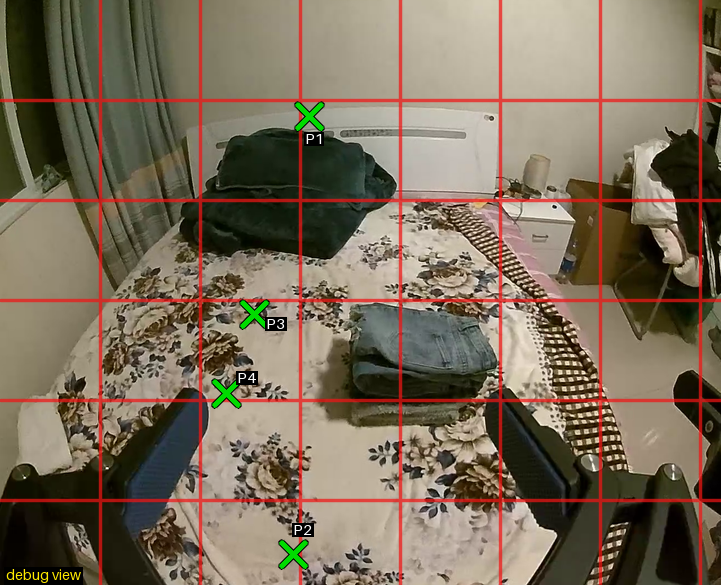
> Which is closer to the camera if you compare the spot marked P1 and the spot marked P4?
The spot marked P4 is in front.
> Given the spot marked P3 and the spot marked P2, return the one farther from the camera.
The spot marked P3 is more distant.
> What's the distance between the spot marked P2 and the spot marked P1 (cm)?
~203 centimeters
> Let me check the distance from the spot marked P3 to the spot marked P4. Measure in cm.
Somewhere around 33 centimeters.
